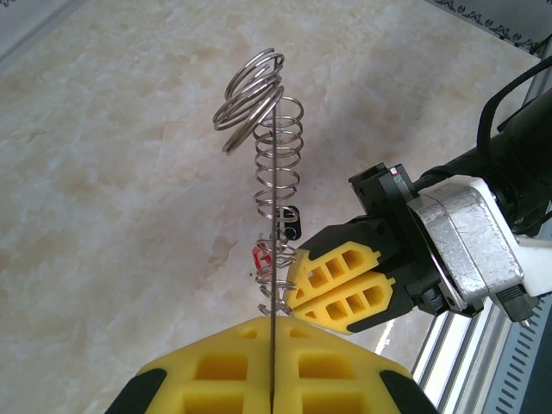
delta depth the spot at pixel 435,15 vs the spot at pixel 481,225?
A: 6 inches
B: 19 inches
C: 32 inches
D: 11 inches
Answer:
B
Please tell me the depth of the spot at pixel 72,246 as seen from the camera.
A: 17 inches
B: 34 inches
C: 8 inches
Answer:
A
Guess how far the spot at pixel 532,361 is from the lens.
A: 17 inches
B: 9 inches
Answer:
A
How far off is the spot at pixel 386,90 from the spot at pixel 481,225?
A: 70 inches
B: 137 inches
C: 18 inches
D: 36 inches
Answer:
C
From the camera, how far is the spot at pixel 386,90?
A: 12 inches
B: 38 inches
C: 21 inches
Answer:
C
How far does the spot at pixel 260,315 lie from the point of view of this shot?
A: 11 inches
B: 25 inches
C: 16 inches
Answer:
C
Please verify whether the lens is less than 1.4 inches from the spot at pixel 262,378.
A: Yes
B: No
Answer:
B
